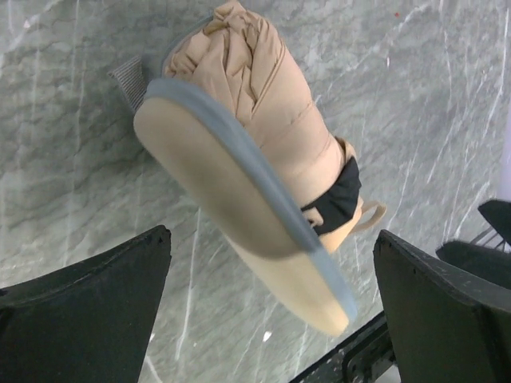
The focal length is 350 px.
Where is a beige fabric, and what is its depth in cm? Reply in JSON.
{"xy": [231, 59], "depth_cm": 16.8}
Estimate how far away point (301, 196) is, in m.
0.21
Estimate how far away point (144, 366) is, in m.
0.24
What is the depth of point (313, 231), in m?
0.16
